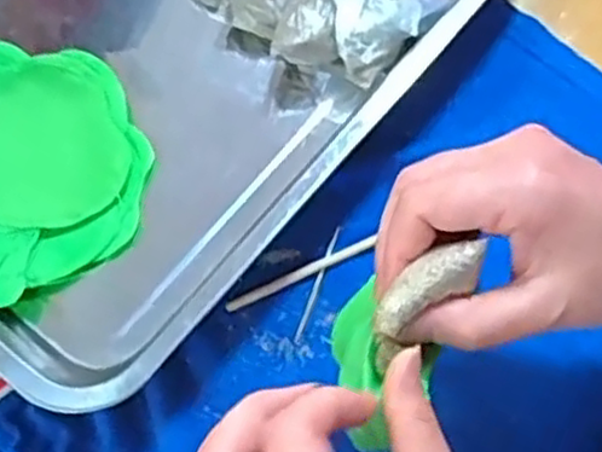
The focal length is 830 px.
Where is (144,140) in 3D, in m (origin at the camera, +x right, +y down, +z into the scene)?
(-0.080, -0.043, 0.434)

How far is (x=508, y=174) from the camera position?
284 mm

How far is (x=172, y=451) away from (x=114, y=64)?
21.0 centimetres

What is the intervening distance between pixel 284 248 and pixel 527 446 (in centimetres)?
14.8

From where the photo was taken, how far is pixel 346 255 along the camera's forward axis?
40.9 cm

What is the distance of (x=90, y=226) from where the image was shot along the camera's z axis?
0.415 m

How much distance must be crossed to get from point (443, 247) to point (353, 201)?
127mm

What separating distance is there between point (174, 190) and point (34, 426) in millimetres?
132

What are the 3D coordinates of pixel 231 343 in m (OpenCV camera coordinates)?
(-0.033, 0.057, 0.395)

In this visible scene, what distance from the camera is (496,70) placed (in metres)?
0.454

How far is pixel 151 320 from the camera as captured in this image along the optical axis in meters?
0.393

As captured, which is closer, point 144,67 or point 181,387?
point 181,387

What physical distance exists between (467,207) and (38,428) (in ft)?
0.727

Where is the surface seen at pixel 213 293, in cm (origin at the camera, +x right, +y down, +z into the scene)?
(-3.8, 3.0, 36.6)

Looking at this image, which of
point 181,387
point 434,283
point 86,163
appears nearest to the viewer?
point 434,283

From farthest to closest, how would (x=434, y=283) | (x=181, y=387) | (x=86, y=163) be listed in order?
(x=86, y=163)
(x=181, y=387)
(x=434, y=283)

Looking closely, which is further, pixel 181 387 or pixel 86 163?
pixel 86 163

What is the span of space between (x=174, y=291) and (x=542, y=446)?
186 mm

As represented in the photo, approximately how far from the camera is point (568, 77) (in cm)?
45.2

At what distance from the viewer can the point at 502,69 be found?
454mm

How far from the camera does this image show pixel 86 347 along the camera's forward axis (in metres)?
0.389

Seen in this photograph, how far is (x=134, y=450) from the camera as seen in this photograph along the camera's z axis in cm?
37.6

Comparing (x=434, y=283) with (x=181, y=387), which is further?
(x=181, y=387)
